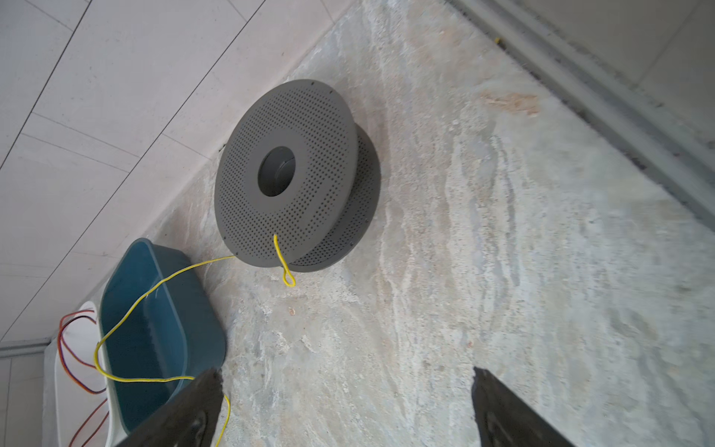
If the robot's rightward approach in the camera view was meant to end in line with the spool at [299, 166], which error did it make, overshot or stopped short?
Overshot.
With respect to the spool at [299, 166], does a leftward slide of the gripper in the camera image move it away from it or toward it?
Toward it.
